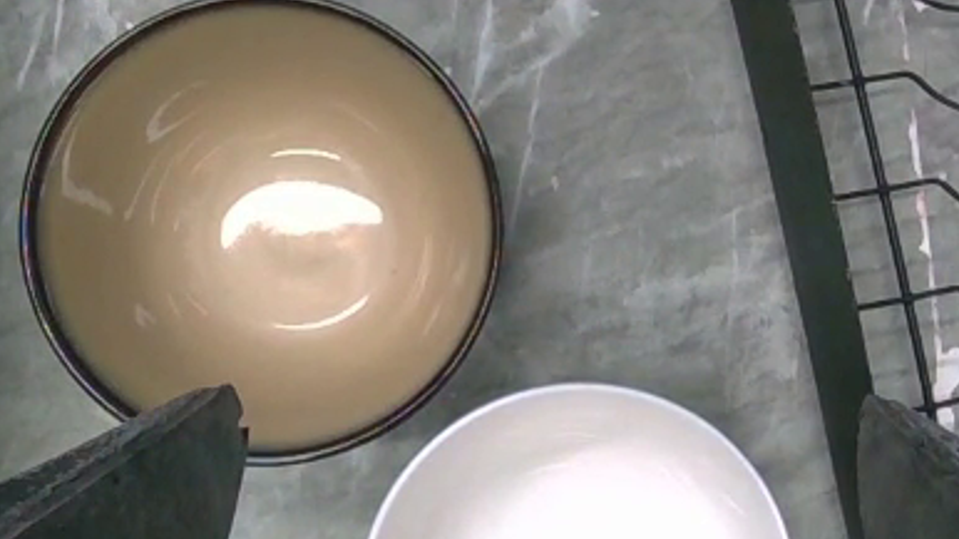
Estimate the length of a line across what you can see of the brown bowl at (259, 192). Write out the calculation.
Real size ≈ 12.3 cm
Opposite edges: (36, 148), (493, 295)
Size in pixels = √((493 - 36)² + (295 - 148)²) = 480 px
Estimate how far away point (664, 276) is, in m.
0.357
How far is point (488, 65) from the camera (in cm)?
35.3
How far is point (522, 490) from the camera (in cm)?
34.0
